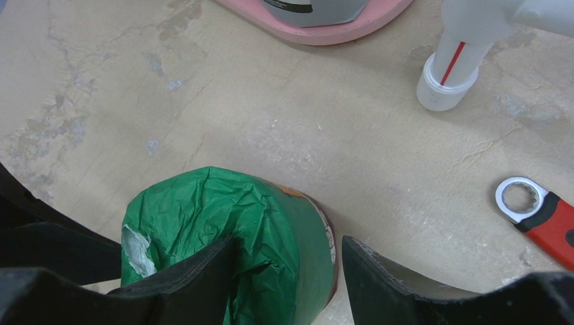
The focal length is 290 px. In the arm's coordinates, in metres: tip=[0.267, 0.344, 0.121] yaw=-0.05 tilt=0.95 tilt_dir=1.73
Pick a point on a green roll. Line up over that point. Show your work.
Green roll: at (212, 203)
Going straight down, the gripper lands at: (287, 238)
Error right in the picture ~ -0.038 m
Error up in the picture ~ 0.017 m
Picture right, in the arm's axes = (cos(yaw), sin(yaw)) = (cos(-0.05), sin(-0.05)) = (0.999, -0.050)
Picture up, in the arm's axes = (-sin(yaw), cos(yaw)) = (0.050, 0.999)
Move = error right * picture right + error up * picture up = -0.038 * (0.999, -0.050) + 0.017 * (0.050, 0.999) = (-0.037, 0.019) m
Goal = tip + move = (0.267, 0.344) + (-0.037, 0.019) = (0.230, 0.363) m
Length of the move = sqrt((-0.037)**2 + 0.019**2) = 0.042 m
Lined up before the move (within 0.02 m)? 0.042 >= 0.02, so no
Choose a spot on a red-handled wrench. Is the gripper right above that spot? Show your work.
Red-handled wrench: at (545, 221)
Going straight down, the gripper lands at: (287, 238)
Error right in the picture ~ 0.154 m
Error up in the picture ~ 0.006 m
Picture right, in the arm's axes = (cos(yaw), sin(yaw)) = (cos(-0.05), sin(-0.05)) = (0.999, -0.050)
Picture up, in the arm's axes = (-sin(yaw), cos(yaw)) = (0.050, 0.999)
Move = error right * picture right + error up * picture up = 0.154 * (0.999, -0.050) + 0.006 * (0.050, 0.999) = (0.154, -0.002) m
Goal = tip + move = (0.267, 0.344) + (0.154, -0.002) = (0.421, 0.342) m
Length of the move = sqrt(0.154**2 + (-0.002)**2) = 0.154 m
Lined up (within 0.02 m)? 0.154 >= 0.02, so no
